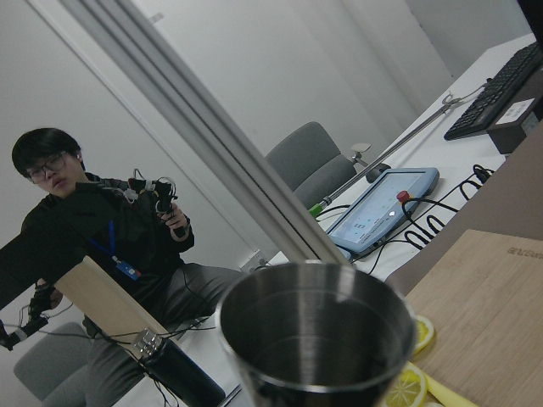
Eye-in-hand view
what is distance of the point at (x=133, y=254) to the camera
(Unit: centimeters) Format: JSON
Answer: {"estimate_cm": 145.4}
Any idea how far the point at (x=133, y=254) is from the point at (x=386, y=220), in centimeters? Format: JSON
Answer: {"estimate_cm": 94.9}
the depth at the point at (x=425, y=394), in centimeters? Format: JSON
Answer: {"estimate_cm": 39.6}
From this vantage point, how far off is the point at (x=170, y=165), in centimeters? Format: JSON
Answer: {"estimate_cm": 233.8}
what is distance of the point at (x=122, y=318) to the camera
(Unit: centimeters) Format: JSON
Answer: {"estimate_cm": 106.5}
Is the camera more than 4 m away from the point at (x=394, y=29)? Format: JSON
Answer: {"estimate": false}
